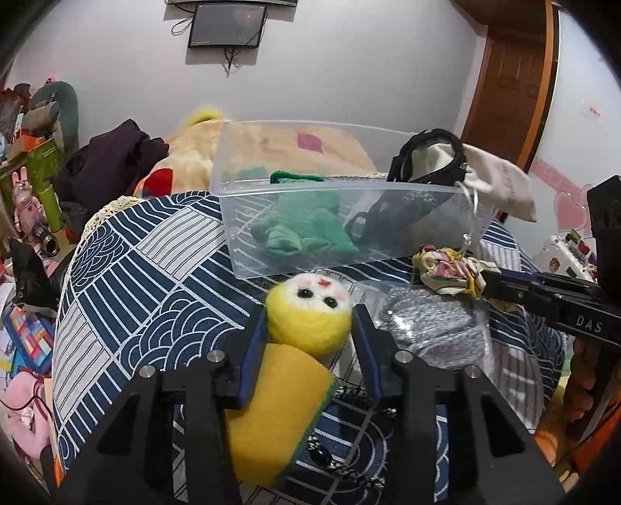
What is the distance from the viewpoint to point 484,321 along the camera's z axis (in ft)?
0.431

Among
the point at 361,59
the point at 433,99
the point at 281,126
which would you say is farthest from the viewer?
the point at 433,99

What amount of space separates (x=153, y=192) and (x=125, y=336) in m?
0.454

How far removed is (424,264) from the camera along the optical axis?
16.2cm

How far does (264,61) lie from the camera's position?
105.0 cm

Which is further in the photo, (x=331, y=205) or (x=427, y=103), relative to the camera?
(x=427, y=103)

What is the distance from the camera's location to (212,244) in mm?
185

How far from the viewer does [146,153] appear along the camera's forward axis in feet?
1.532

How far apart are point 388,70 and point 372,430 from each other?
190.2 centimetres

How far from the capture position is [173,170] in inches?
18.80

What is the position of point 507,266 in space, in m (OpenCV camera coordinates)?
(0.233, 0.018, 0.211)

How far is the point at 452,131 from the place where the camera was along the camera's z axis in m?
1.815

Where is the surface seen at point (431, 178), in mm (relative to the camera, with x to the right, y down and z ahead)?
(98, -60, 170)

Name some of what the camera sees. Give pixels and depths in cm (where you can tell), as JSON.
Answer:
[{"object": "clear plastic bin", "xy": [271, 248]}, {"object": "blue patterned bedspread", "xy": [128, 272], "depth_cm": 15.3}, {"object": "yellow plush doll", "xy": [308, 317], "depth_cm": 10.9}, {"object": "beige blanket", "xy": [193, 163], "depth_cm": 50.9}]

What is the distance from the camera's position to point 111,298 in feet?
0.431

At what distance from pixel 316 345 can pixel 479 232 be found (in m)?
0.214

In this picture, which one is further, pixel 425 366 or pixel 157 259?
pixel 157 259

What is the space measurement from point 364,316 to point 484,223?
18.7 centimetres
